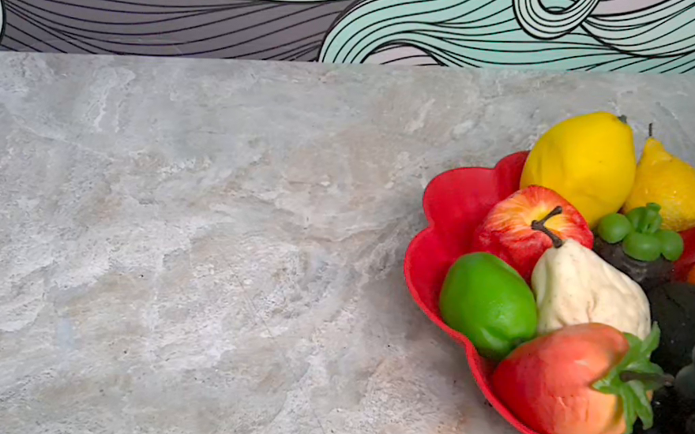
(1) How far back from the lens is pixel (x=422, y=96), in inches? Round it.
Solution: About 23 inches.
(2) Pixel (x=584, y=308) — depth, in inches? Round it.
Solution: About 11 inches.
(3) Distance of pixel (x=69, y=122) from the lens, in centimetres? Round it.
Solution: About 48 centimetres.
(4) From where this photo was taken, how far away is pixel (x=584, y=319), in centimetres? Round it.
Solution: About 27 centimetres.
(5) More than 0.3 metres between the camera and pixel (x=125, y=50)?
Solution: Yes.
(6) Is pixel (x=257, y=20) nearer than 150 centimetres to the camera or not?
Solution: Yes.
